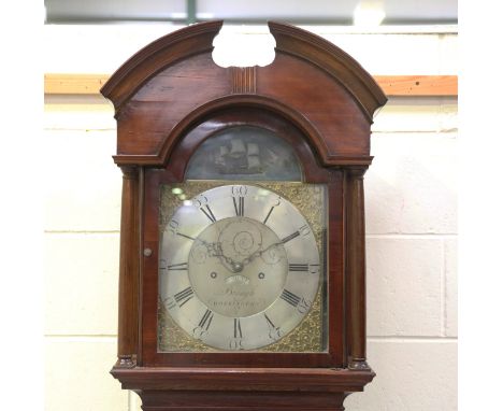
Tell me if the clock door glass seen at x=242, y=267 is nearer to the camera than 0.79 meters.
No
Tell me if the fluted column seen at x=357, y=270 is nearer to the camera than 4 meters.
Yes
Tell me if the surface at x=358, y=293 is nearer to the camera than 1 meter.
No
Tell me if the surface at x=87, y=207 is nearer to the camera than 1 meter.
No
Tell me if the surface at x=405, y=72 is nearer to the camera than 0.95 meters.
No
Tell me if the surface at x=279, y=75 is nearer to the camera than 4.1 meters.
Yes
